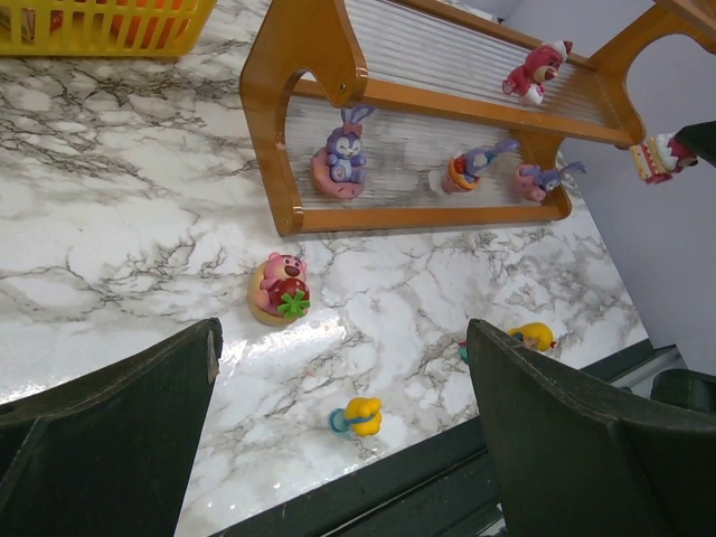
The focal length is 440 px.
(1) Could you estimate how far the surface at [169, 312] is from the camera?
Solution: 0.347 metres
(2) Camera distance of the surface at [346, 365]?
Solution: 0.413 metres
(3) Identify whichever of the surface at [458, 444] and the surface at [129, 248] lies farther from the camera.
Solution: the surface at [458, 444]
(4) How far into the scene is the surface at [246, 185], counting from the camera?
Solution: 0.430 metres
